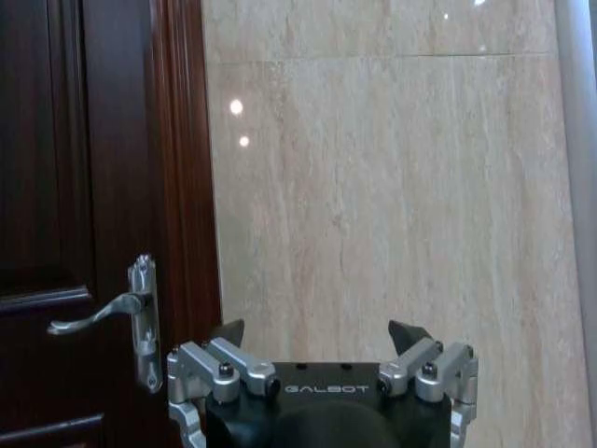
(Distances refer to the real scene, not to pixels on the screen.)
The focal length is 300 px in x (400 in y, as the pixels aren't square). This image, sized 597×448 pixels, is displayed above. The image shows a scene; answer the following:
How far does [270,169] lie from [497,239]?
0.305 metres

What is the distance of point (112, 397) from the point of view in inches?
16.32

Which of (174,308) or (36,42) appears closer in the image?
(174,308)

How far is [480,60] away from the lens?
0.393m

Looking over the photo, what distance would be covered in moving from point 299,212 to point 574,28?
0.430 m

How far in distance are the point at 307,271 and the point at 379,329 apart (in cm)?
10.5

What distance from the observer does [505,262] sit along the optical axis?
39.1cm

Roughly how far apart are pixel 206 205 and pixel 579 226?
1.638 feet

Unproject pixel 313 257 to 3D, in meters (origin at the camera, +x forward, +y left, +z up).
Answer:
(0.357, -0.013, -0.025)

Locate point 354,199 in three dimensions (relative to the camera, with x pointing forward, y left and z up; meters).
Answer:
(0.365, -0.064, 0.028)

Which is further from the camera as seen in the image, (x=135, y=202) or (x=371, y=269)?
(x=135, y=202)

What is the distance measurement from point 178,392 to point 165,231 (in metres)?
0.222

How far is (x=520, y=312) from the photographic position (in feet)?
1.288

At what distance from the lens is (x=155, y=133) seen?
0.346m

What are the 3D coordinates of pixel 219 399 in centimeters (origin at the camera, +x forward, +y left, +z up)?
(11.7, 3.3, -5.1)

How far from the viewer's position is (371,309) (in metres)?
0.365

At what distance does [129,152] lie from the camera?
1.393 ft

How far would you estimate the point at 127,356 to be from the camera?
1.370 ft

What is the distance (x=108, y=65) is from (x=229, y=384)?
1.482ft

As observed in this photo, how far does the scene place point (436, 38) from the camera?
38.5 centimetres
